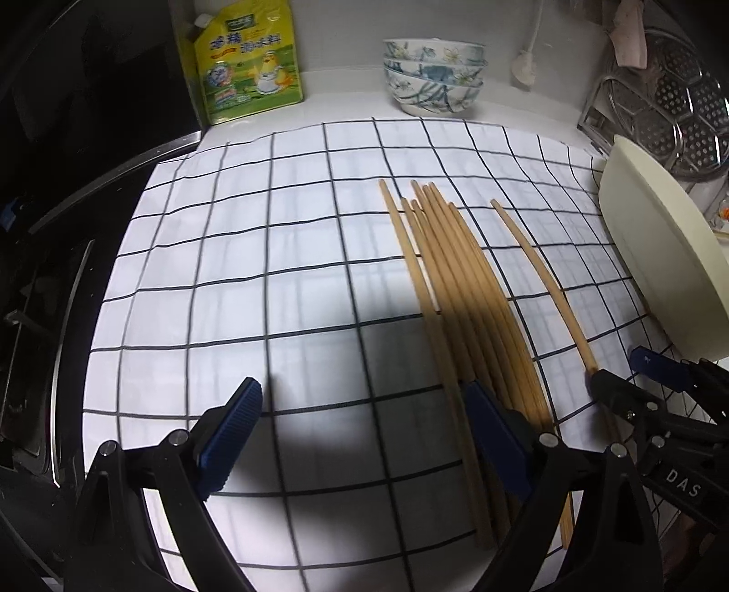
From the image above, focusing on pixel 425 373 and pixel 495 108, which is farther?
pixel 495 108

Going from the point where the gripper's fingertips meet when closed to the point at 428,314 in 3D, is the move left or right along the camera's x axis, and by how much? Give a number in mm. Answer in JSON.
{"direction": "right", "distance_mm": 34}

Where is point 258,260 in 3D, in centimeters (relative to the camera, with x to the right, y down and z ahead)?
(-6.3, -2.7, 15.8)

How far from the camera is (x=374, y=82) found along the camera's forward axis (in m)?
0.296

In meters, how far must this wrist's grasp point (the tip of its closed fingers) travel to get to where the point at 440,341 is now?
0.043

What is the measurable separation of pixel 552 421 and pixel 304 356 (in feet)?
0.445

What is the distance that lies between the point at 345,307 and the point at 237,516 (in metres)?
0.121

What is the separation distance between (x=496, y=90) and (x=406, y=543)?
1.782ft

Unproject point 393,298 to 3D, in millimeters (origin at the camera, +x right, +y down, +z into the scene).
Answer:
(16, -3, 149)

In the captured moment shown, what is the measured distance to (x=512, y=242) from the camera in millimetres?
174

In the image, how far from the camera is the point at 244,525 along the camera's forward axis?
0.089m

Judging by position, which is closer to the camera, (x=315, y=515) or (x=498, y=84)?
(x=315, y=515)

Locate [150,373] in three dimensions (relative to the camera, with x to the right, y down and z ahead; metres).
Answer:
(-0.118, 0.038, 0.118)

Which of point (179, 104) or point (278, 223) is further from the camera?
point (179, 104)

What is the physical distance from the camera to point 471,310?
145 millimetres

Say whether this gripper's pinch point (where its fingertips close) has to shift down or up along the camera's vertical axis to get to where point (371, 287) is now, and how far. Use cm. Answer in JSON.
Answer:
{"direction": "up", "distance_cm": 4.5}

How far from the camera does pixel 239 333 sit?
13.6 cm

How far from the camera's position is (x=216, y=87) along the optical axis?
0.229 meters

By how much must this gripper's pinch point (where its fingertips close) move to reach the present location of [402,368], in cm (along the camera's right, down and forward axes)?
(1.9, -0.4, 0.0)

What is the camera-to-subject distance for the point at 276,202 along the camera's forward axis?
0.595 ft

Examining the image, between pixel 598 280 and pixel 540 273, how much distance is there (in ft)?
0.218

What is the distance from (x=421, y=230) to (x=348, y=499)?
0.520 ft

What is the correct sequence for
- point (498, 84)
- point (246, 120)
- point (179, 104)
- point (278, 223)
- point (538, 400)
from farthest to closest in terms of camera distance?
point (498, 84)
point (246, 120)
point (179, 104)
point (278, 223)
point (538, 400)

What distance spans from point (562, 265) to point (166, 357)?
26.5 cm

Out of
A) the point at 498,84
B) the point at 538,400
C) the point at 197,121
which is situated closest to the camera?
the point at 538,400

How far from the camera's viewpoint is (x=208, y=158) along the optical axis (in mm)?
201

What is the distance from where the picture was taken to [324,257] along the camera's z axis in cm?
16.0
